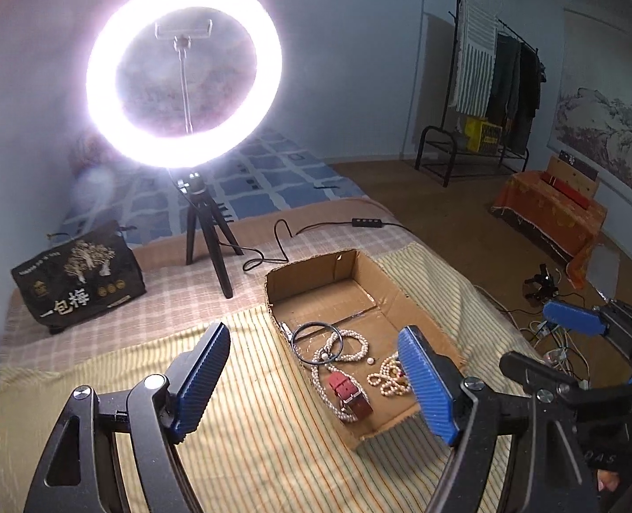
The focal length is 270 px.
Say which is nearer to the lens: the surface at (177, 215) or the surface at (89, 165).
The surface at (177, 215).
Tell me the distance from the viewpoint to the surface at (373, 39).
1.4 m.
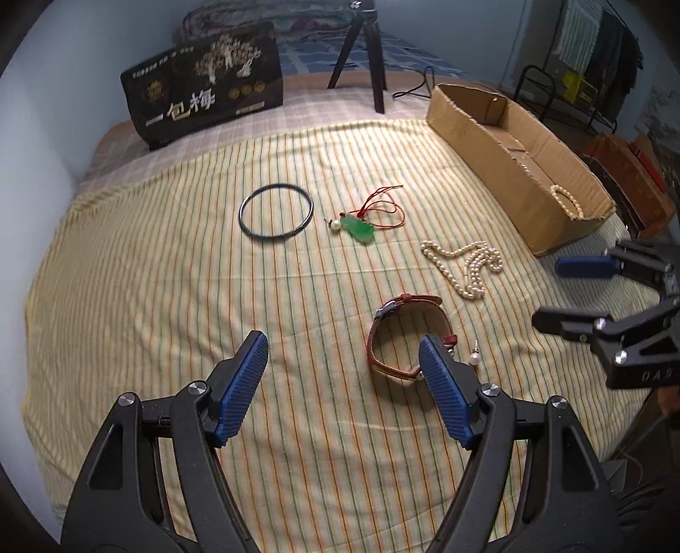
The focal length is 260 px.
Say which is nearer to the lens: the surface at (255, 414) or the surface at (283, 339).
The surface at (255, 414).
